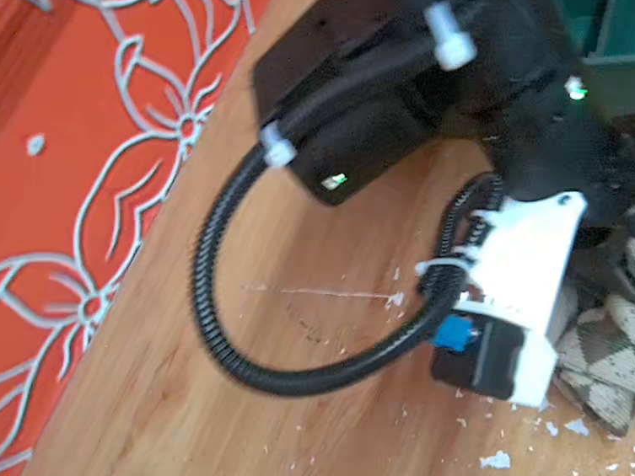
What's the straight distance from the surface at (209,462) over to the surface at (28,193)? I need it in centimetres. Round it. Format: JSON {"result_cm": 33}
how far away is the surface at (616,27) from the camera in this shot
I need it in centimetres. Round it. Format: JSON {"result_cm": 37}
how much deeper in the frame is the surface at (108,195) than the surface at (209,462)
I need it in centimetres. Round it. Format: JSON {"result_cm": 21}
